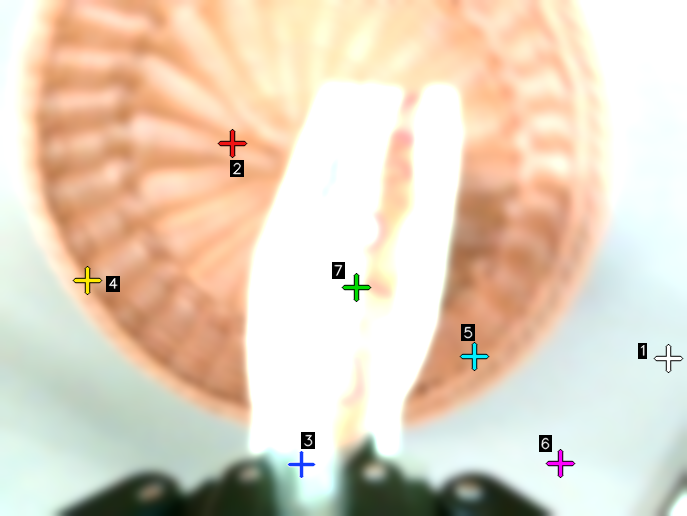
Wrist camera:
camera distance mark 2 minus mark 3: 7.5 in.
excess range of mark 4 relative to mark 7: 6.7 in.
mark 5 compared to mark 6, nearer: Mark 5.
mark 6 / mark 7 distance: 11.0 in.
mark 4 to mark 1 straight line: 13.2 in.
